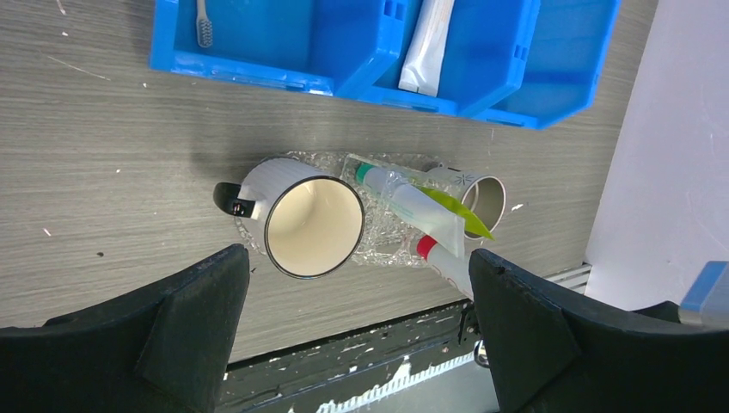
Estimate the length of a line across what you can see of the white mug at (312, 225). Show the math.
Actual size ≈ 11.9 cm
Edge pixels: (255, 166), (346, 260)
Apparent size = √((346 − 255)² + (260 − 166)²) = 131 px
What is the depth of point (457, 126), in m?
0.490
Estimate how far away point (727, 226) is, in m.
0.614
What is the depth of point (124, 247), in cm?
32.1
